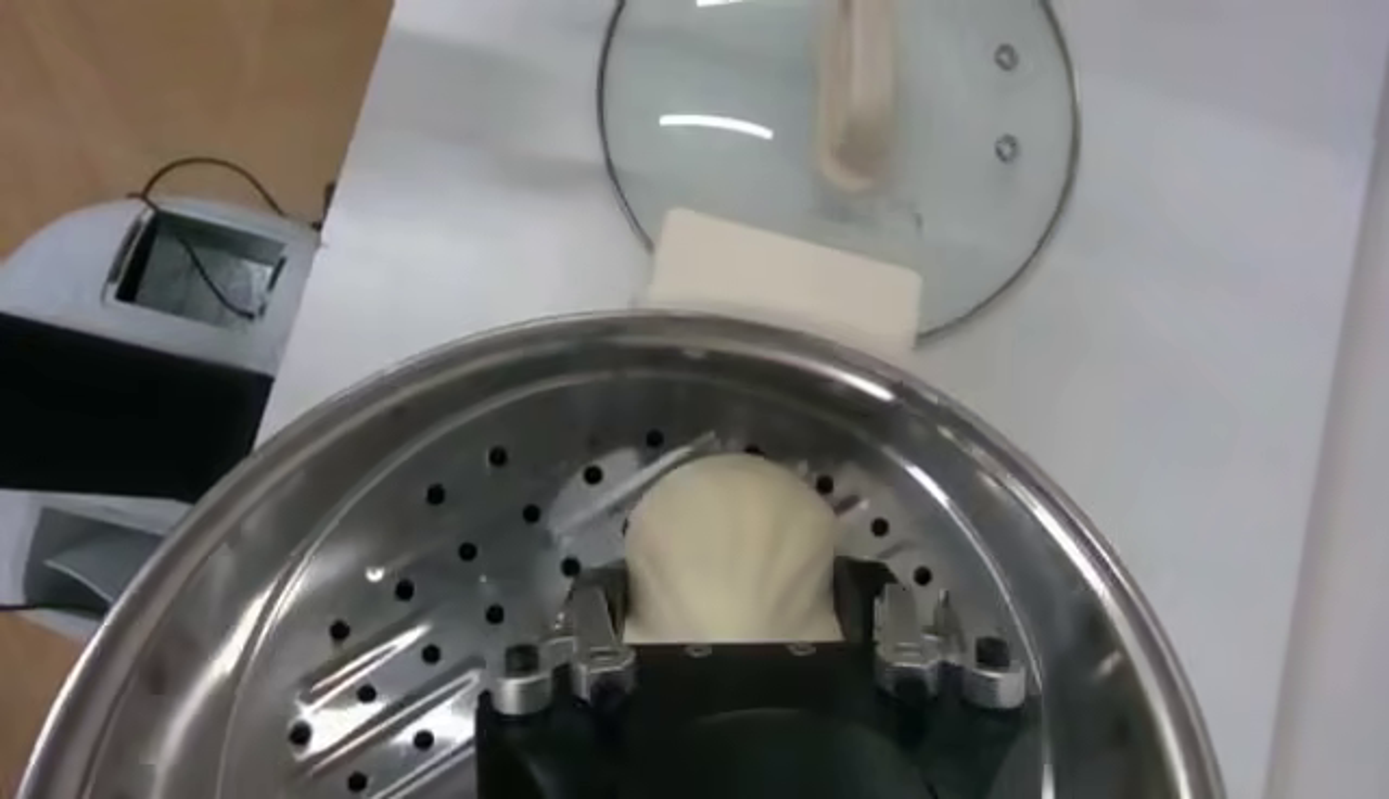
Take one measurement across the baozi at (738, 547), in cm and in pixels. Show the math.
True span: about 6.8 cm
Edges: (626, 550), (837, 546)
Apparent span = sqrt((837 - 626)^2 + (550 - 546)^2) = 211 px
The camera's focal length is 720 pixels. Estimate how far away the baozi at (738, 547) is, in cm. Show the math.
Distance = focal length * true span / apparent span = 720 * 6.8 / 211 = 23.2 cm
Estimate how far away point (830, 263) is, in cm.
21.3
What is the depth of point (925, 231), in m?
0.41
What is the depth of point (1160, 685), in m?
0.21
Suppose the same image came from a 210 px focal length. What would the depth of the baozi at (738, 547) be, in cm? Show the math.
Distance = focal length * true span / apparent span = 210 * 6.8 / 211 = 6.8 cm
